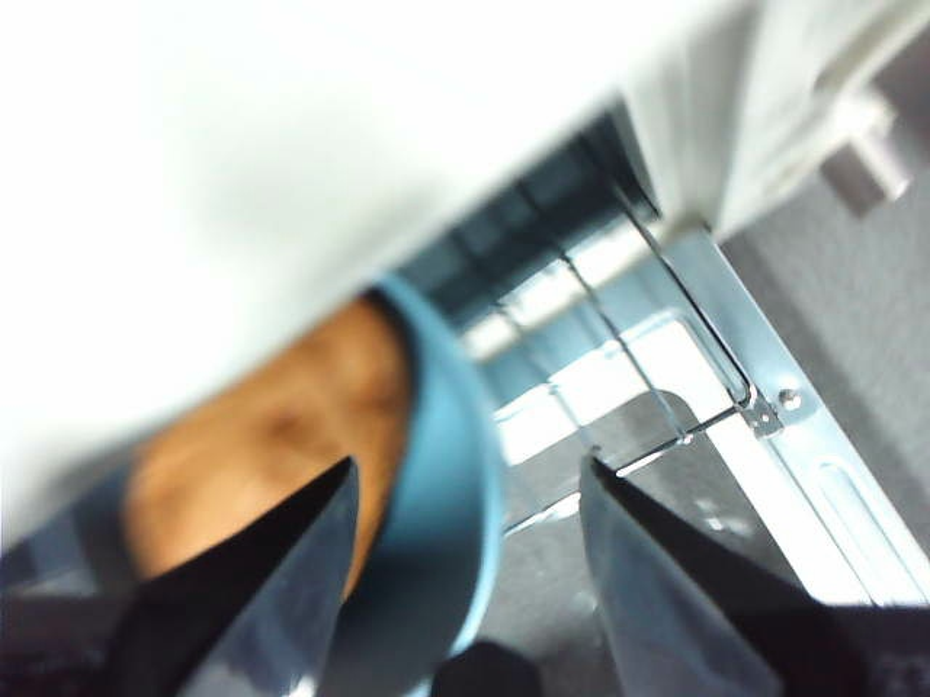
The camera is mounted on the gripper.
claw tip to the potato at (278, 437) distance ... 7 centimetres
